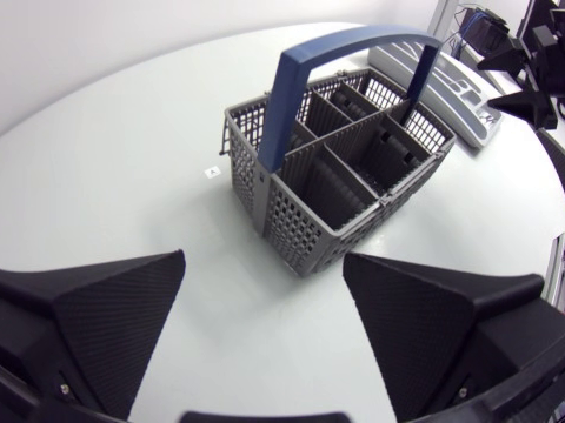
[request] Range to the spot at (x=130, y=240)? Roughly is fine. Say it as you would aloud.
[reply] Twenty-seven centimetres
[request] How far off is the spot at (x=130, y=240) from the spot at (x=144, y=53)? Roughly is fine. Say it as you would aloud.
[reply] Forty-five centimetres
[request] Pick the farther one: the spot at (x=353, y=355) or the spot at (x=144, y=53).
[reply] The spot at (x=144, y=53)
